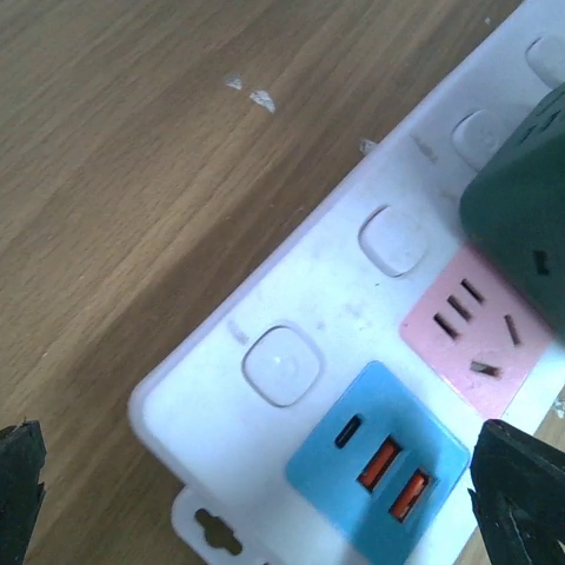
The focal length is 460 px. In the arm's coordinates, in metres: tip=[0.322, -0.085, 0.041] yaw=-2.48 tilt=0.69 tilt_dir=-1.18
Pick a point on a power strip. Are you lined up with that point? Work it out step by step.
Power strip: at (228, 411)
Where the gripper would land if lowered vertically: (255, 452)
Error right in the image ≈ -0.005 m
Error up in the image ≈ 0.009 m
Image right, in the arm's axes = (cos(yaw), sin(yaw)) = (cos(-2.48), sin(-2.48)) = (-0.789, -0.614)
Image up, in the arm's axes = (-sin(yaw), cos(yaw)) = (0.614, -0.789)
Move = error right × image right + error up × image up = -0.005 × (-0.789, -0.614) + 0.009 × (0.614, -0.789) = (0.009, -0.004) m
Target = tip + move = (0.322, -0.085) + (0.009, -0.004) = (0.331, -0.089) m
Distance to move = √(0.009² + (-0.004)²) = 0.010 m
Lined up (within 0.02 m)? 0.010 < 0.02, so yes
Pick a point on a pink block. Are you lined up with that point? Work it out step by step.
Pink block: at (472, 326)
Where the gripper would land if lowered vertically: (255, 452)
Error right in the image ≈ 0.056 m
Error up in the image ≈ 0.028 m
Image right, in the arm's axes = (cos(yaw), sin(yaw)) = (cos(-2.48), sin(-2.48)) = (-0.789, -0.614)
Image up, in the arm's axes = (-sin(yaw), cos(yaw)) = (0.614, -0.789)
Move = error right × image right + error up × image up = 0.056 × (-0.789, -0.614) + 0.028 × (0.614, -0.789) = (-0.027, -0.056) m
Target = tip + move = (0.322, -0.085) + (-0.027, -0.056) = (0.295, -0.141) m
Distance to move = √((-0.027)² + (-0.056)²) = 0.062 m
Lined up (within 0.02 m)? 0.062 ≥ 0.02, so no
